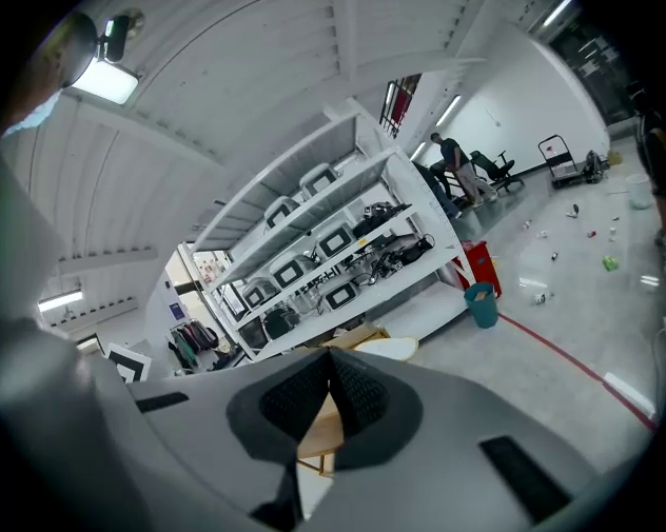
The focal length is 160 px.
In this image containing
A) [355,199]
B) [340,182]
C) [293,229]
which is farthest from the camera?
[355,199]

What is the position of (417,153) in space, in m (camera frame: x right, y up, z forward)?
(2.858, 3.823, 4.421)

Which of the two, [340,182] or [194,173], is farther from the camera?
[194,173]

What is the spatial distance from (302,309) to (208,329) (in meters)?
3.452

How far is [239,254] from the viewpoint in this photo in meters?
1.808

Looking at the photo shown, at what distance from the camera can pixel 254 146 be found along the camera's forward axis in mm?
1598

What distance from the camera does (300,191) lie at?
164.4cm

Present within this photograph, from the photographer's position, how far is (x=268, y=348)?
138.9cm

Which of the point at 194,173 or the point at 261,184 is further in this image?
the point at 194,173

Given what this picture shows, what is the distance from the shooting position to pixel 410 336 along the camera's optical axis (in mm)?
1124

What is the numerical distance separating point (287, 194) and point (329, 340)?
1496 millimetres

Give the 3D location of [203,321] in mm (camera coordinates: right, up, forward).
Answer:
(-3897, -1660, 3862)

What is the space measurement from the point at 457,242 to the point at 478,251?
0.707ft

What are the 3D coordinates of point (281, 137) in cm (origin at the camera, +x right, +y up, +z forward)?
(-64.1, 164.2, 167.4)

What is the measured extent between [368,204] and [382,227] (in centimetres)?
69.0

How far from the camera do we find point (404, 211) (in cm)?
98.4

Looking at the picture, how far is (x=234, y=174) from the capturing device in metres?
1.749

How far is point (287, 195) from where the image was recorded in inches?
62.79

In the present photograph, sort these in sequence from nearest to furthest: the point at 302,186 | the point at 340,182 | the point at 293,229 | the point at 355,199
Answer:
the point at 340,182 < the point at 302,186 < the point at 293,229 < the point at 355,199

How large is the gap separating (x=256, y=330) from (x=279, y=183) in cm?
165.0

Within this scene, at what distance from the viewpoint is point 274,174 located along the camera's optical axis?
45.49 inches

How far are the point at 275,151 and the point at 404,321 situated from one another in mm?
2518

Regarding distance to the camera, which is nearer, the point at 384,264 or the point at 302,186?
the point at 302,186
